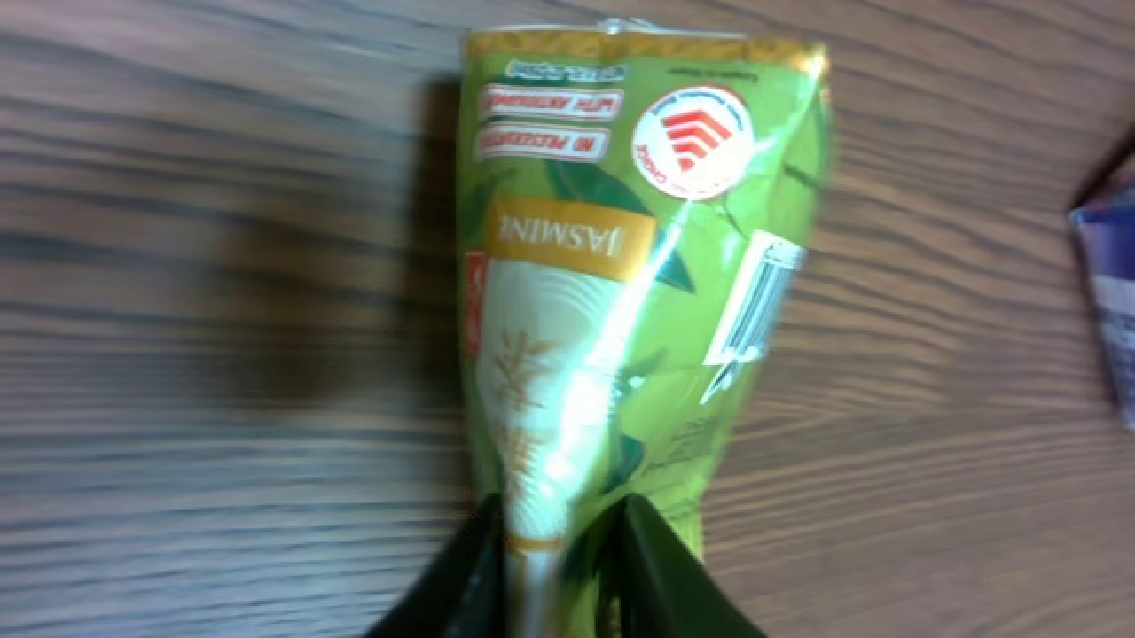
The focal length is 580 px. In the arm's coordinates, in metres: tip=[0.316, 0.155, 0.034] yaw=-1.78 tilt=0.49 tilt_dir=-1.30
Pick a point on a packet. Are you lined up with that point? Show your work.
Packet: pixel (644, 142)
Where the gripper would land: (561, 527)
Offset right in the image ~ 0.007 m
Offset up in the image ~ 0.061 m
Image right, in the arm's axes = (cos(yaw), sin(yaw)) = (cos(-1.78), sin(-1.78)) = (-0.208, -0.978)
Image up, in the arm's axes = (-sin(yaw), cos(yaw)) = (0.978, -0.208)
Move = offset right * image right + offset up * image up = 0.007 * (-0.208, -0.978) + 0.061 * (0.978, -0.208) = (0.058, -0.020) m
Target = tip + move = (0.316, 0.155) + (0.058, -0.020) = (0.374, 0.135) m
Length of the move = sqrt(0.058**2 + (-0.020)**2) = 0.061 m
Lined up (within 0.02 m)? 0.061 >= 0.02, so no
